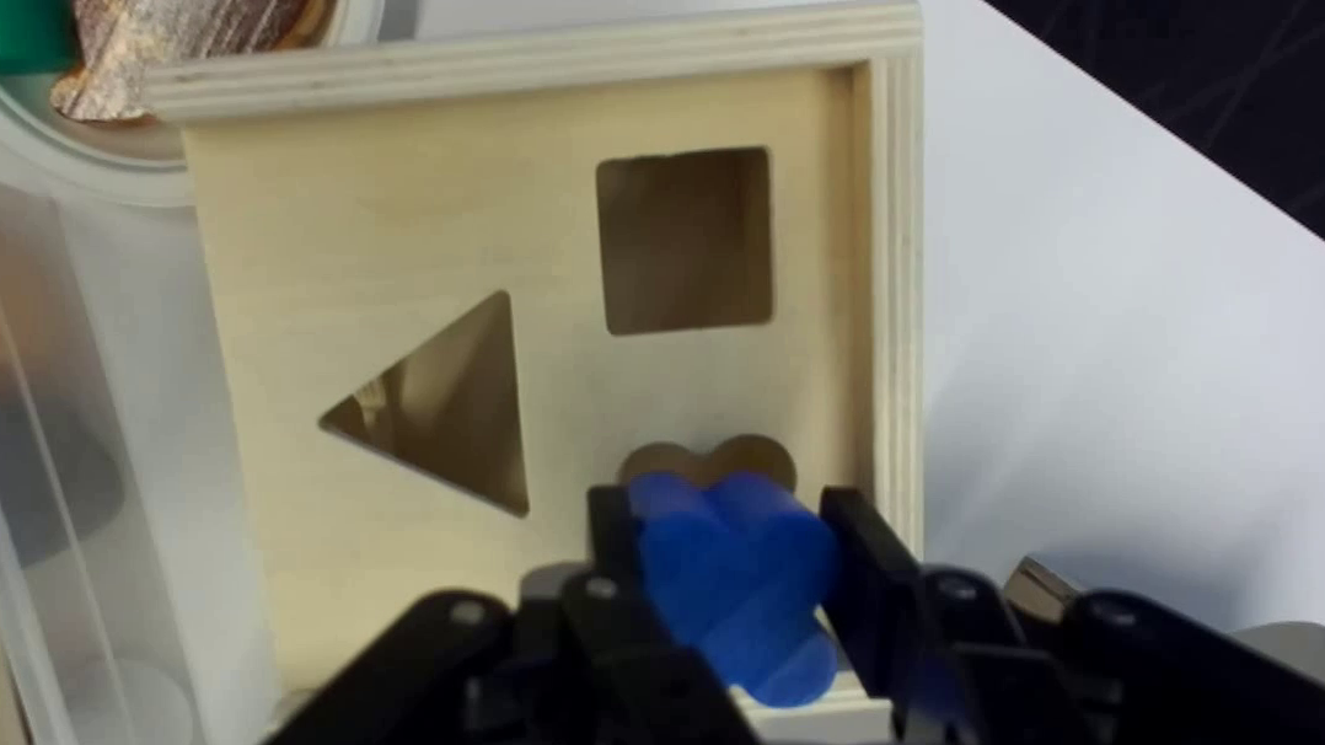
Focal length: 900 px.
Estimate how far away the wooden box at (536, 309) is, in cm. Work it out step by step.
True size ≈ 13.8 cm
Opposite edges: (229, 380), (919, 222)
Apparent size = √((919 - 229)² + (380 - 222)²) = 708 px
Depth = focal length · true size / apparent size = 900 · 13.8 / 708 = 17.5 cm
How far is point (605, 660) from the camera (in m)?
0.103
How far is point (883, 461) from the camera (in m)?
0.184
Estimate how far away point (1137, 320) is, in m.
0.314
